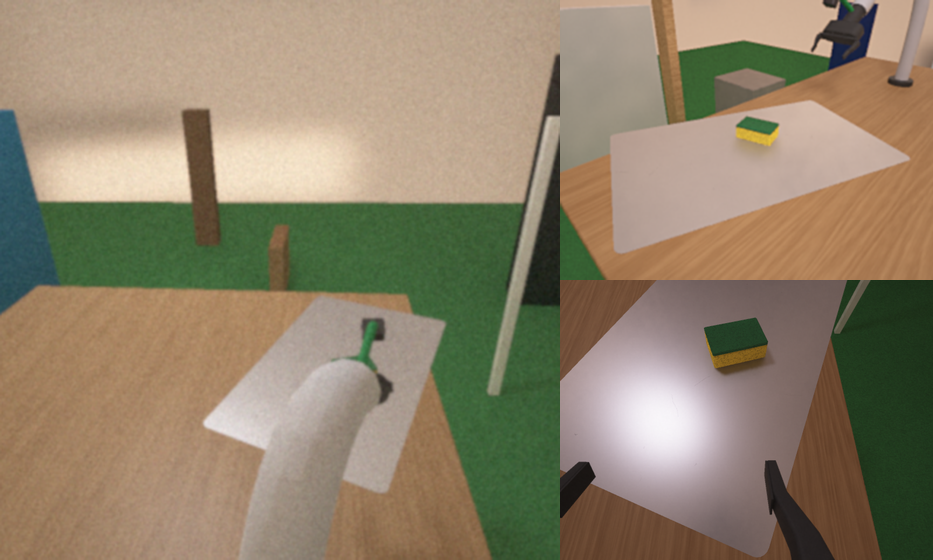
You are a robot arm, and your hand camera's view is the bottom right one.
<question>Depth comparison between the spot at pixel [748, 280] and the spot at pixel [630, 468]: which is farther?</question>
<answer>I think the spot at pixel [748, 280].</answer>
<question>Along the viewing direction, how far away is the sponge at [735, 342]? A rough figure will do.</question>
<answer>It's about 13 inches away.</answer>
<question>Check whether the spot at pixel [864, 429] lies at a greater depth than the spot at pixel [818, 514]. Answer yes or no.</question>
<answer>Yes.</answer>
